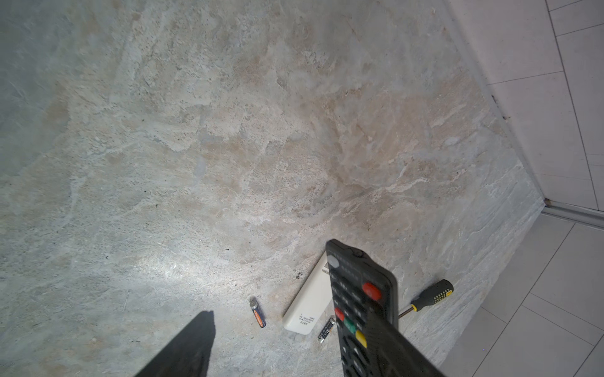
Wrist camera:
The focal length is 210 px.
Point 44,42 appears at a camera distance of 15.9 cm.
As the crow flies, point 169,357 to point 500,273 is 79.7 cm.
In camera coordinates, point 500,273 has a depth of 56.8 cm.
